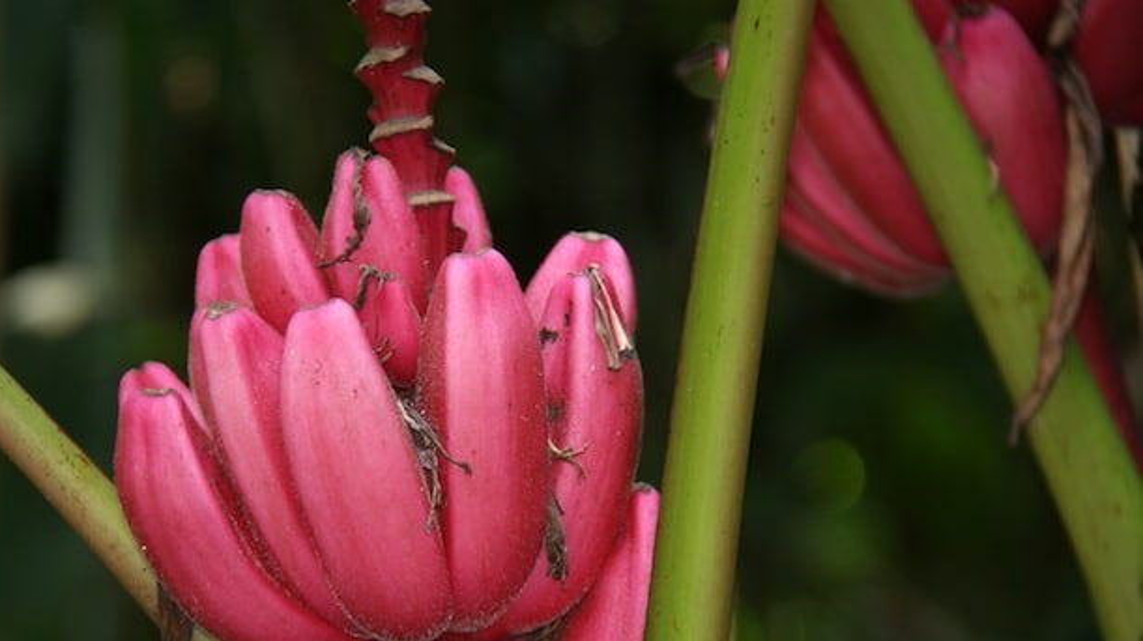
distance camera the pink banana bunch seen at [386, 449]
Use cm. Digits only.

60.8

Camera distance of point [275, 281], in cm? Digits only.

64.8

camera to point [614, 419] distance pls
Use cm. Digits only.

64.0

What depth would a depth sensor at the camera report for point [240, 638], in cm? Digits only.

62.7

Depth of point [395, 628] from the viewer, in cm? Digits only.

62.0

